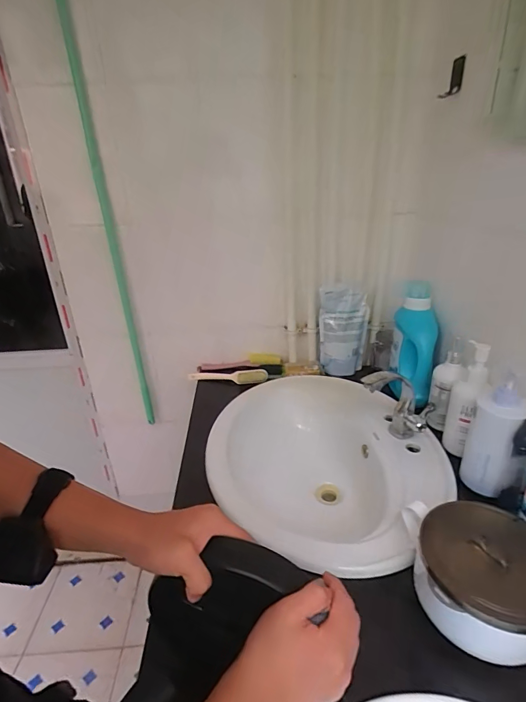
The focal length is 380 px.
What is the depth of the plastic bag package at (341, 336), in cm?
102.6
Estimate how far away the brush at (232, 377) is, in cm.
103.9
